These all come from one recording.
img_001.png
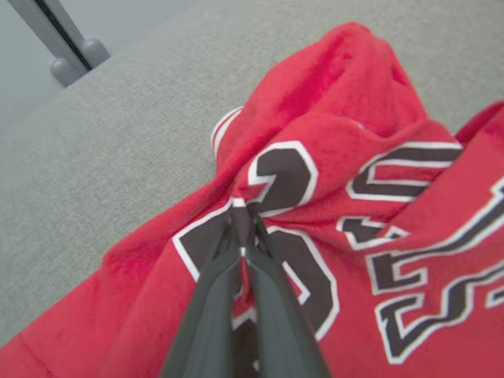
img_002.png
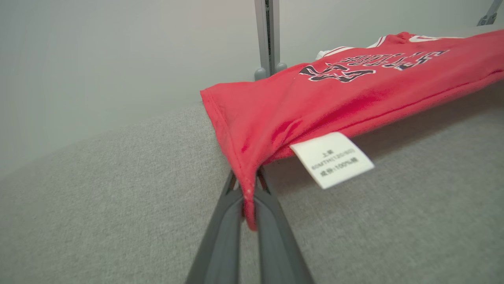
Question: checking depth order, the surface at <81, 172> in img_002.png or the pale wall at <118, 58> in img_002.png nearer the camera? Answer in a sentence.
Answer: From the camera's viewpoint, the closer of the surface at <81, 172> in img_002.png and the pale wall at <118, 58> in img_002.png is the surface at <81, 172> in img_002.png.

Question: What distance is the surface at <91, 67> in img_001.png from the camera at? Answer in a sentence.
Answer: The depth at the surface at <91, 67> in img_001.png is 0.535 m.

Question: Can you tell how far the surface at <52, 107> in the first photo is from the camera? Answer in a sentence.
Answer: The distance between the camera and the surface at <52, 107> in the first photo comes out to 0.232 m.

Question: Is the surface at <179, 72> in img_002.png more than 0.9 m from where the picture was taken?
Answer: no

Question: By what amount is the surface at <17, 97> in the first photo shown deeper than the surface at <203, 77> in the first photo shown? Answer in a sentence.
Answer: The depth of the surface at <17, 97> in the first photo shown exceeds that of the surface at <203, 77> in the first photo shown by 0.267 m.

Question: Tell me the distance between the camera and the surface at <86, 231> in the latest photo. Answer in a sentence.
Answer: The estimated depth of the surface at <86, 231> in the latest photo from the camera is 0.160 m.

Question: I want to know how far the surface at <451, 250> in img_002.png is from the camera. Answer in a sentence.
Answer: Along the camera's viewing axis, the surface at <451, 250> in img_002.png is 0.111 m out.

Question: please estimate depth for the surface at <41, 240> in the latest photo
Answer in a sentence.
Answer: Seen from the camera, the surface at <41, 240> in the latest photo lies at a depth of 0.160 m.

